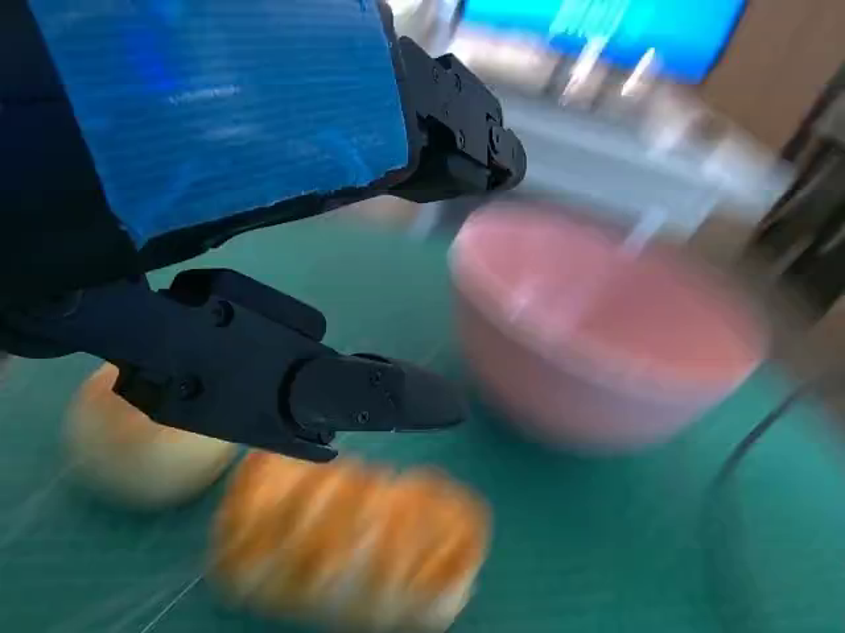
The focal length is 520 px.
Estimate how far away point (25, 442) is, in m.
0.240
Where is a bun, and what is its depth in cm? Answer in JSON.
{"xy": [126, 442], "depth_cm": 21.2}
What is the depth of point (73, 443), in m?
0.219
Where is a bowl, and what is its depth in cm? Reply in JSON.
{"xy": [601, 336], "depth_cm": 40.2}
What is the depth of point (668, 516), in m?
0.318
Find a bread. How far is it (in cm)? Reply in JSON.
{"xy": [350, 541], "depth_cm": 19.0}
